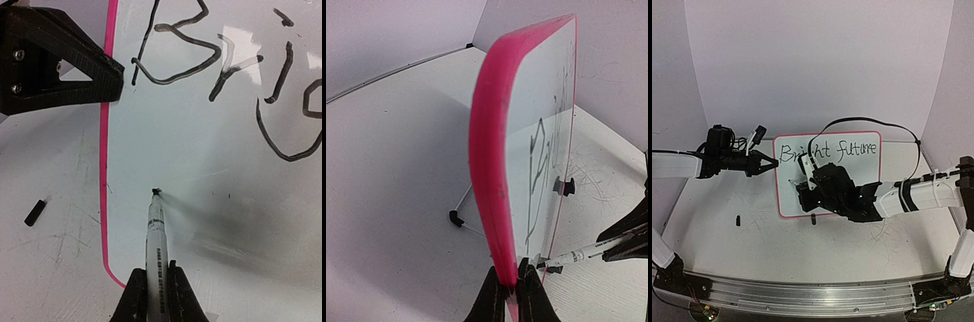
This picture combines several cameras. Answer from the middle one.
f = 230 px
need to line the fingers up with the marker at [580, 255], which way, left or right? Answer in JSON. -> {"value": "right"}
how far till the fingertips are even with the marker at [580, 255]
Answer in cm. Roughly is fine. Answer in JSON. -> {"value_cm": 4}
